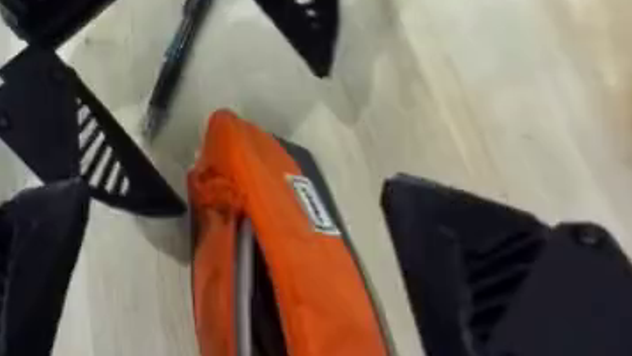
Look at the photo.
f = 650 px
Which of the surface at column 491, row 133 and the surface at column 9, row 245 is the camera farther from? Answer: the surface at column 491, row 133
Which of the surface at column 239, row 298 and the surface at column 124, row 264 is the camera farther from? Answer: the surface at column 124, row 264
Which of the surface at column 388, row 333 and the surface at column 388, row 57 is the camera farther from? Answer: the surface at column 388, row 57
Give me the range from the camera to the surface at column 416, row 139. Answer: approximately 38 centimetres
